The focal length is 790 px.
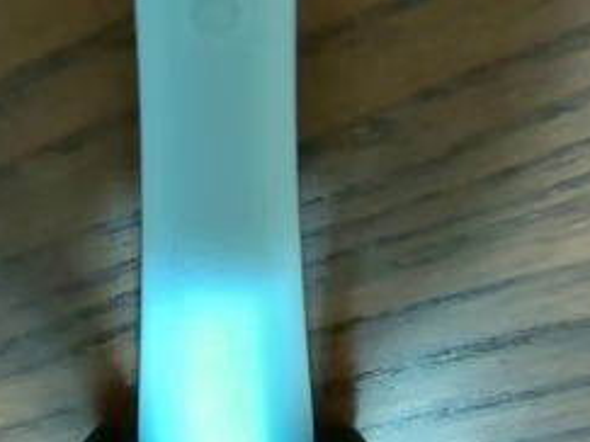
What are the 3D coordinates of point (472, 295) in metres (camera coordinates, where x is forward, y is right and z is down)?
(0.085, 0.018, 0.008)

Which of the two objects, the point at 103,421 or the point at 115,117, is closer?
the point at 115,117

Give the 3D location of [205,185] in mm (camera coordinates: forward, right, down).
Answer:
(71, -8, -3)

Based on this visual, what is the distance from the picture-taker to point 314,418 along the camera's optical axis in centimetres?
9.6

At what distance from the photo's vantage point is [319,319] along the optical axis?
8.6 centimetres

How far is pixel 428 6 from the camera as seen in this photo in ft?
0.215

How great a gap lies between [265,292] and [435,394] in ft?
0.093

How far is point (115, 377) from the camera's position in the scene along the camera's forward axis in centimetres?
8.9

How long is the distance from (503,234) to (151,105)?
0.037 meters

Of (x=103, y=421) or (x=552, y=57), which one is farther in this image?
(x=103, y=421)

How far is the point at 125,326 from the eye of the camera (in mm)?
85

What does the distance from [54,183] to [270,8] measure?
0.027 meters

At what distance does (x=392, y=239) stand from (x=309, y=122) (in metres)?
0.016

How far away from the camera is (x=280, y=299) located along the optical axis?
0.079 meters

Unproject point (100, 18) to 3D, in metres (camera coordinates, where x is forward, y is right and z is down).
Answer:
(0.064, -0.016, -0.017)

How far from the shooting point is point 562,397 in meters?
0.096

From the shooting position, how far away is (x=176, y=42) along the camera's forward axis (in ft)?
0.210

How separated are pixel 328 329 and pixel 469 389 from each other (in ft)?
0.064

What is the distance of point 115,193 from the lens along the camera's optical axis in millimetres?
74

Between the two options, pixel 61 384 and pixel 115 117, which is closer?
pixel 115 117

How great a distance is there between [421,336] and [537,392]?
0.017 metres
